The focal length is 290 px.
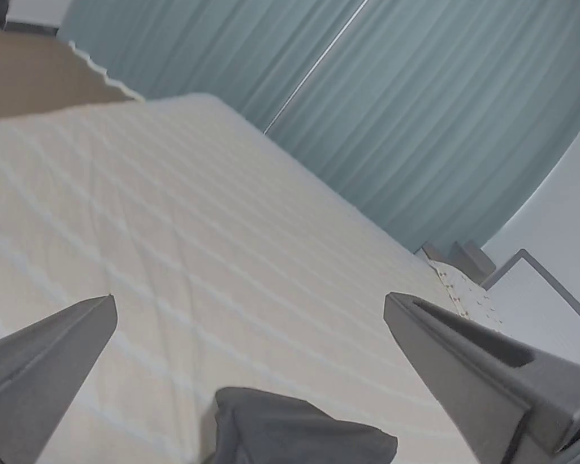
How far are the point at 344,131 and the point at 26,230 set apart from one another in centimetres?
160.6

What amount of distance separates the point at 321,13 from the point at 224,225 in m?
1.38

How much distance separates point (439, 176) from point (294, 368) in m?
1.66

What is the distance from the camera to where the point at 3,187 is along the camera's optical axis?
0.865 ft

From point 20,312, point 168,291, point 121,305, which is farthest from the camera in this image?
point 168,291

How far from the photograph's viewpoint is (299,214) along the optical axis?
0.92m

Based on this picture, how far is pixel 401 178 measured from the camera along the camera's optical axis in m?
1.75

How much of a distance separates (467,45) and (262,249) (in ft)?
5.49

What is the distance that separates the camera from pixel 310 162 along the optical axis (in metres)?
1.72

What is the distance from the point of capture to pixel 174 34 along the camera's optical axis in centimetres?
136.4

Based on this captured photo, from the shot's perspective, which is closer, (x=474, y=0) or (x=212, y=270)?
(x=212, y=270)

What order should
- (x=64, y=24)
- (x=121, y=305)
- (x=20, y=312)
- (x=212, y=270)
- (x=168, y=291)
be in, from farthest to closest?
(x=64, y=24), (x=212, y=270), (x=168, y=291), (x=121, y=305), (x=20, y=312)

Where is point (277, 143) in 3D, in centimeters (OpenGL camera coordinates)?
(-6.7, 51.9, -167.5)

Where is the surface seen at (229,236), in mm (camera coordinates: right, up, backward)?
(-119, -11, -574)

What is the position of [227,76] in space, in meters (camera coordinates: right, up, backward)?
(-0.350, 0.882, -1.489)

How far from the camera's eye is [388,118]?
5.165ft

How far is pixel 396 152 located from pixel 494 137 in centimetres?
66.2

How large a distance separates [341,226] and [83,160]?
896mm

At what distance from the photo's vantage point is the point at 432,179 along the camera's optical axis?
1.74 m

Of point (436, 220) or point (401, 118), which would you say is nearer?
point (401, 118)

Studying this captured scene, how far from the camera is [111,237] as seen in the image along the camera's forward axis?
36.6 cm

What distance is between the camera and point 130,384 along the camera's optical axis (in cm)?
26.9

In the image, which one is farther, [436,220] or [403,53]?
[436,220]
